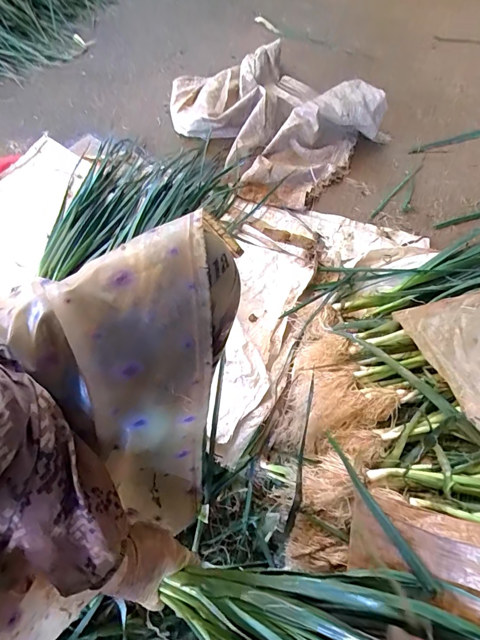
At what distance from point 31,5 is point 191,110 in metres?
0.890

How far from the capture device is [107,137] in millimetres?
1045

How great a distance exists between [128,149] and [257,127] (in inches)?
14.62

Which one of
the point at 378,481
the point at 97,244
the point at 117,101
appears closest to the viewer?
the point at 378,481

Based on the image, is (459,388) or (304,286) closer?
(459,388)

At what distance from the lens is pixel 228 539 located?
569mm

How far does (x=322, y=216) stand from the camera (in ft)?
2.984

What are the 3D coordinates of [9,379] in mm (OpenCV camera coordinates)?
(-188, 49, 293)

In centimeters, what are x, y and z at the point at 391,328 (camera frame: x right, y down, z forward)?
(25.7, 1.4, 60.9)

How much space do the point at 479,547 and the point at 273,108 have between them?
3.338 ft

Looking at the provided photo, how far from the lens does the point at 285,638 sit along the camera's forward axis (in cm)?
36.8

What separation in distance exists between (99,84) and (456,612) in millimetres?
1579

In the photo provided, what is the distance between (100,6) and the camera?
1.439 meters

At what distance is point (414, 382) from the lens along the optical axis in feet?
1.758

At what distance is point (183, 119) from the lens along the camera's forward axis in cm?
108.6

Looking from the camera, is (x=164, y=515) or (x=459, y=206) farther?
(x=459, y=206)

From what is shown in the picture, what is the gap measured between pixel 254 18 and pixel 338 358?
1291 mm

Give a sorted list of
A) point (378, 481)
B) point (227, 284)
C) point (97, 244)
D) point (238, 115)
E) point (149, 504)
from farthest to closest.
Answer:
point (238, 115) → point (97, 244) → point (149, 504) → point (378, 481) → point (227, 284)

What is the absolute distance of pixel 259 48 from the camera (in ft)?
3.738

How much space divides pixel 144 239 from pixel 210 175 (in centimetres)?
71.8

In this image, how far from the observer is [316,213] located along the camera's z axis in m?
0.912

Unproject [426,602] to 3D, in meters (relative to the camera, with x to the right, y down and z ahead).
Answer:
(0.194, 0.293, 0.374)
